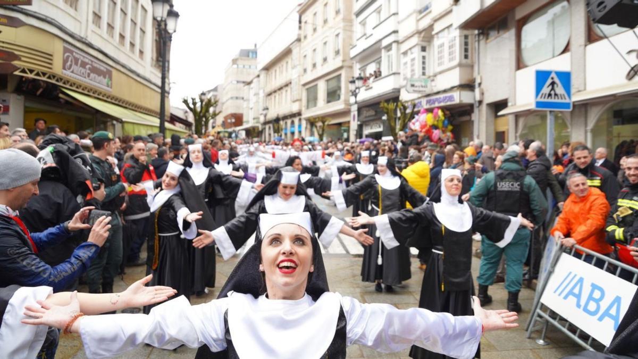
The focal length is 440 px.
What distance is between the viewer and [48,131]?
30.6 ft

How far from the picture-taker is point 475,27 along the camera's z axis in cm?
1875

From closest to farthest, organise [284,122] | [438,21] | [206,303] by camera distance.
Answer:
[206,303]
[438,21]
[284,122]

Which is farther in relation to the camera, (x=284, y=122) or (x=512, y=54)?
(x=284, y=122)

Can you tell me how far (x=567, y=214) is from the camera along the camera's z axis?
5.59 m

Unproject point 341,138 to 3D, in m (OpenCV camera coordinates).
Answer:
(2.15, -3.94, 41.91)

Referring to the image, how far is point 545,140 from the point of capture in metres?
15.1

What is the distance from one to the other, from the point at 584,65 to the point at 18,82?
51.0 ft

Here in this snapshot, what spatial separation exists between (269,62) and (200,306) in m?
65.9

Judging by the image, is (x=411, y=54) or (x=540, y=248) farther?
(x=411, y=54)

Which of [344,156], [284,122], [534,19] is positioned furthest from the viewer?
[284,122]

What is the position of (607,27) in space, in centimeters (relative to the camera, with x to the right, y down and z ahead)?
(782, -412, 1197)

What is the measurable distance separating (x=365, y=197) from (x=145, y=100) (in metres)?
19.0

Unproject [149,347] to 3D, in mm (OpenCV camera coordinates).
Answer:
(-1809, 1783, 4699)

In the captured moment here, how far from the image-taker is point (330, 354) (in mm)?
2191

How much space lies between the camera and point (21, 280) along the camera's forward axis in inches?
94.3

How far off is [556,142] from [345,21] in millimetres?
28839

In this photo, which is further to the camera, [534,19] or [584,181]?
[534,19]

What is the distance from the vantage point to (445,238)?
4711mm

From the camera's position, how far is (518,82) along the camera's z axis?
16.3 meters

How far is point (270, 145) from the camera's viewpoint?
24672 millimetres

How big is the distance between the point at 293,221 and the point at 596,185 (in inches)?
233

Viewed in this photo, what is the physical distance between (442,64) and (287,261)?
2105 cm
